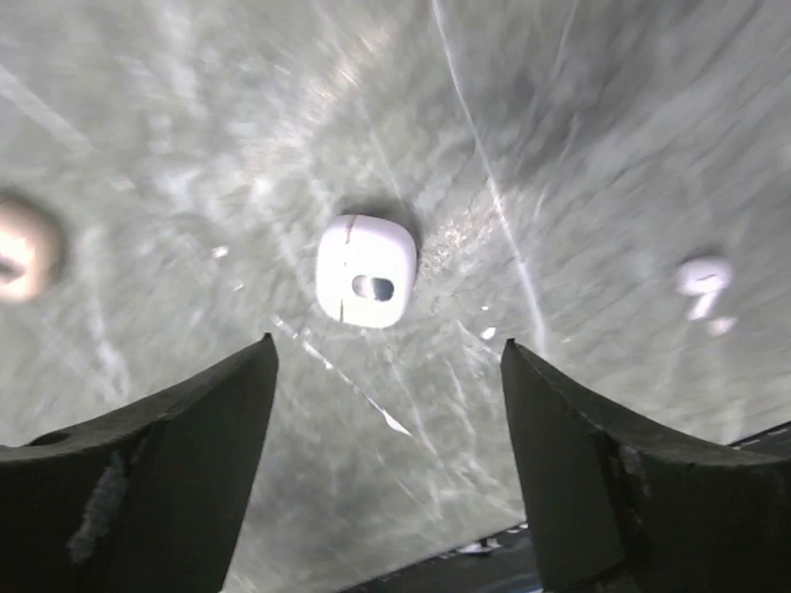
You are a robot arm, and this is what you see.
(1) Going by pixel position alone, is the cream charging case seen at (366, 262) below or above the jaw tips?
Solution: Above
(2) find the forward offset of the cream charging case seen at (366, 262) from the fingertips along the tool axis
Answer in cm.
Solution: ~6.3cm
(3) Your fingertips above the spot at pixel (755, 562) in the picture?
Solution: Yes
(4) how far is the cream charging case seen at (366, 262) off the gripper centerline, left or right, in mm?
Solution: Left 12mm
